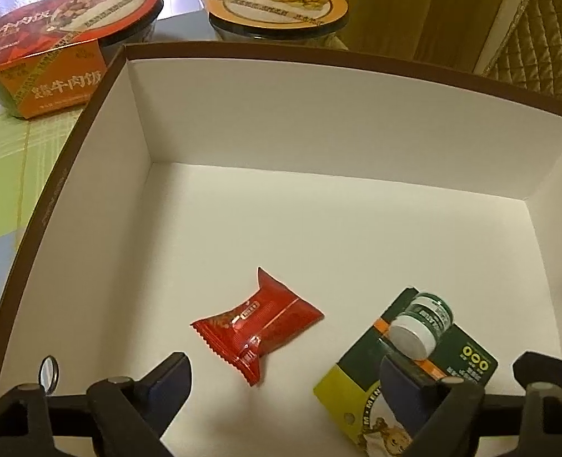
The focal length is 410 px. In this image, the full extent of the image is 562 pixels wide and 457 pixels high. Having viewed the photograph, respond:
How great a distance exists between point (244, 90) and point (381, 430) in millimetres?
231

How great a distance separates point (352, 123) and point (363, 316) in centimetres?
13.2

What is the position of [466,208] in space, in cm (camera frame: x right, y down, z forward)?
(15.4, -1.9, 32.2)

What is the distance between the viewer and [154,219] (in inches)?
11.69

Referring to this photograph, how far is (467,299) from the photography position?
0.901 ft

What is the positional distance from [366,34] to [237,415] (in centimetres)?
61.0

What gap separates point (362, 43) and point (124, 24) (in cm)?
45.0

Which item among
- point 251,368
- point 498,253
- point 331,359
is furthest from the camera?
point 498,253

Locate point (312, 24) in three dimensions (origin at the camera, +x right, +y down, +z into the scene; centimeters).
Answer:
(2.5, -16.7, 31.0)

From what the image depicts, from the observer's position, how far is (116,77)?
0.756ft

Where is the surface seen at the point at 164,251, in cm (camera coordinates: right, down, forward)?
(-8.2, 1.5, 28.3)

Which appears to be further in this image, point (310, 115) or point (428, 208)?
point (428, 208)

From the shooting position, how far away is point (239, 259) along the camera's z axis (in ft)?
0.928

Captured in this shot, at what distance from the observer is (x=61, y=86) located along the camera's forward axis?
33.1 cm

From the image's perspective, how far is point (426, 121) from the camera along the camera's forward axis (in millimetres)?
273

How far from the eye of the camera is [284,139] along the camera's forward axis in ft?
0.985

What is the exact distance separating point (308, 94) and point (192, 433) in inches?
8.75

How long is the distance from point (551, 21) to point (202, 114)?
61.5 centimetres

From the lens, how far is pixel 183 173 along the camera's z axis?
1.061 ft

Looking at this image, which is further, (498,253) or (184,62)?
(498,253)

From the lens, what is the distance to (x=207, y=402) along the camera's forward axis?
226mm

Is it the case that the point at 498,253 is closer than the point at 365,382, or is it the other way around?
the point at 365,382

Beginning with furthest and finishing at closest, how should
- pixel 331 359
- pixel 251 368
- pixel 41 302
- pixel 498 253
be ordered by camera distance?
pixel 498 253, pixel 331 359, pixel 251 368, pixel 41 302
